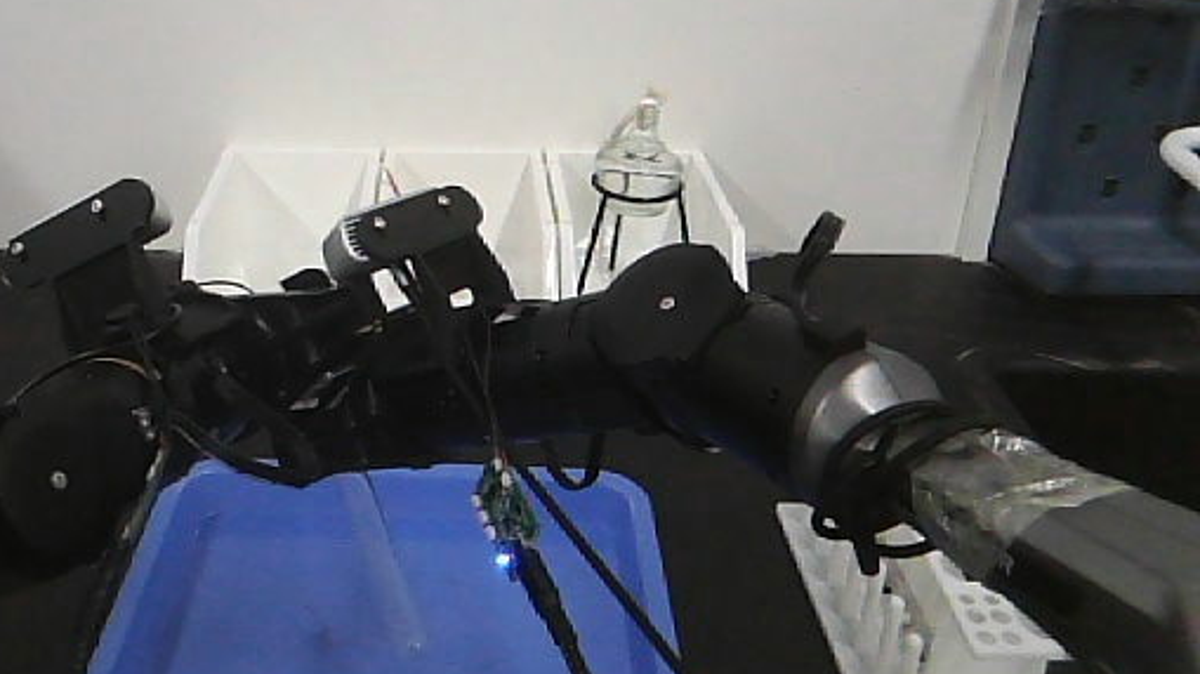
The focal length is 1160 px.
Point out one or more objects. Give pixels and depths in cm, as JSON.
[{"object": "glass flask", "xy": [640, 173], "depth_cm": 102.7}, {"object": "grey-blue pegboard drying rack", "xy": [1092, 208], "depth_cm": 112.4}]
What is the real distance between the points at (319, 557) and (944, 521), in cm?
52.3
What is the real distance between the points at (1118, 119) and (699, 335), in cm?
88.4
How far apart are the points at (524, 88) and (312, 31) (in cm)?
20.8
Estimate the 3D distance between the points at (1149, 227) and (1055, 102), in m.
0.16
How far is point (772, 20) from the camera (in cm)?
108.3
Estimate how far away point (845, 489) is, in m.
0.35
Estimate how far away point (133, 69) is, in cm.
110.4
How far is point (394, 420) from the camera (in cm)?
51.7
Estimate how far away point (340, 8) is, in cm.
108.4
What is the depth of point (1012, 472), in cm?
31.6
